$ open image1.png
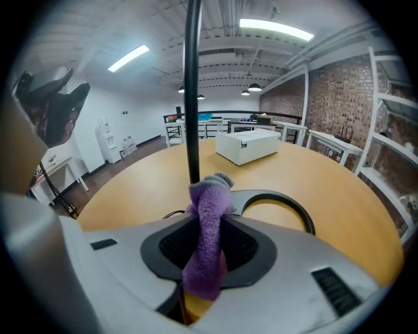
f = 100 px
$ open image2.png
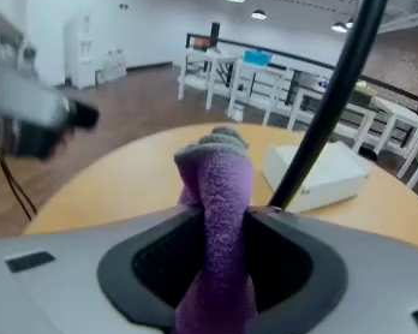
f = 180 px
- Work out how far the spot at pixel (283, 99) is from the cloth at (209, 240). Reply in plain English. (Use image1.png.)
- The spot at pixel (283, 99) and the cloth at (209, 240) are 484.1 cm apart.
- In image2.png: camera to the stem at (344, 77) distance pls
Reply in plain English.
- The stem at (344, 77) lies at roughly 5.9 cm from the camera.
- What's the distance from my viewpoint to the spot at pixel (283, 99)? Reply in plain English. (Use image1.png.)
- The camera is separated from the spot at pixel (283, 99) by 289.1 cm.
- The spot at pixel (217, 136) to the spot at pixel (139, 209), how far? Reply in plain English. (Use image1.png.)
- Going straight from the spot at pixel (217, 136) to the spot at pixel (139, 209) covers 32.4 cm.
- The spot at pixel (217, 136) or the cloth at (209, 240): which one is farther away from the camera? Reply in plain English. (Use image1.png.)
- Of the spot at pixel (217, 136) and the cloth at (209, 240), the one with the larger depth is the spot at pixel (217, 136).
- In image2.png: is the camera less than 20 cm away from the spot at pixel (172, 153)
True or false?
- false
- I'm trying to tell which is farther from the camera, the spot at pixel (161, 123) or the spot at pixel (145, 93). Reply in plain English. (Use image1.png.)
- Of the spot at pixel (161, 123) and the spot at pixel (145, 93), the one with the larger depth is the spot at pixel (161, 123).
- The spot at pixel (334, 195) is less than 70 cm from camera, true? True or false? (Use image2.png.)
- true
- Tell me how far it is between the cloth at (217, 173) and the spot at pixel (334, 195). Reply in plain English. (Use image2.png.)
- The distance separating the cloth at (217, 173) and the spot at pixel (334, 195) is roughly 39.4 cm.
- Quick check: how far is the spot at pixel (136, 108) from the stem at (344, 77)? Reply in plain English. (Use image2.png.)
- Between the spot at pixel (136, 108) and the stem at (344, 77), the distance is 245.0 cm.
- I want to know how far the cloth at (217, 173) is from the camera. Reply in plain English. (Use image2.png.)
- Relative to the camera, the cloth at (217, 173) sits at a depth of 10.4 cm.
